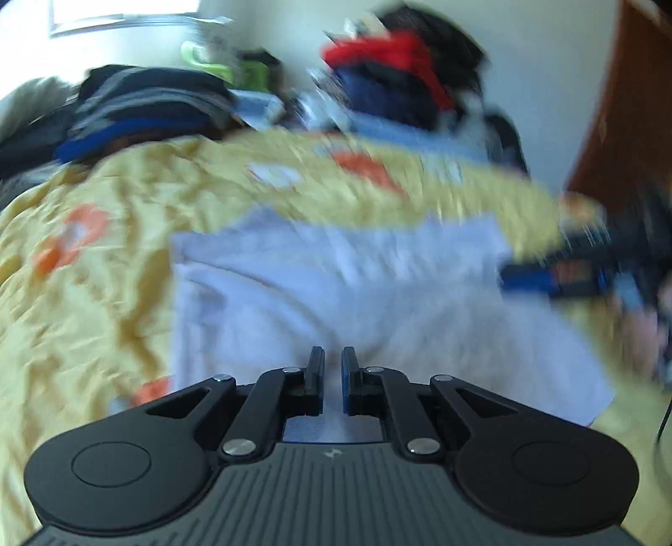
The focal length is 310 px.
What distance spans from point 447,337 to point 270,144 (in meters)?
0.397

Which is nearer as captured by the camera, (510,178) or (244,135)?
(244,135)

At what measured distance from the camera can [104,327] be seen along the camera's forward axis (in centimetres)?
16.1

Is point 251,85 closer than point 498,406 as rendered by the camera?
No

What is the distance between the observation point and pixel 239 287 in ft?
0.673

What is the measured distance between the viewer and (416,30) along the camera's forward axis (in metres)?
1.159

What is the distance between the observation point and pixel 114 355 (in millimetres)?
151

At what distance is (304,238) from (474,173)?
46.9 centimetres

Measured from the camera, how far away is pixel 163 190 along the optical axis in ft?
0.915

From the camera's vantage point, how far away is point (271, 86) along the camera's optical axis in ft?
6.471

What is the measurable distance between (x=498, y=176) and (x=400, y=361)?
585 mm

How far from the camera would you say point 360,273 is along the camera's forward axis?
0.245m

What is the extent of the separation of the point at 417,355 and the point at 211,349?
0.418 ft

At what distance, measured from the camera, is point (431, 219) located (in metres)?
0.336

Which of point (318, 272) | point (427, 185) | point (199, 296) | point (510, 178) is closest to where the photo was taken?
point (199, 296)

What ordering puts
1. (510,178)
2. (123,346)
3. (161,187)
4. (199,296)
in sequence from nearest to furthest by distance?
(123,346) < (199,296) < (161,187) < (510,178)

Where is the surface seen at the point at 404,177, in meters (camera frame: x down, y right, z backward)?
(-0.158, 0.109, -0.453)

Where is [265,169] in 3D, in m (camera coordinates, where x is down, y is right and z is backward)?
(-0.143, -0.086, -0.377)

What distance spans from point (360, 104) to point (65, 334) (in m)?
1.385

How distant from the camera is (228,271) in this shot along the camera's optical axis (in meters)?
0.214

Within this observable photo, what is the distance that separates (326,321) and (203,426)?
14.0cm

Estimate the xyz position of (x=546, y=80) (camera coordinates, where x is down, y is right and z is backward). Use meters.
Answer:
(-1.297, 1.376, -1.361)

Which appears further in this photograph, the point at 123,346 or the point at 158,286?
the point at 158,286
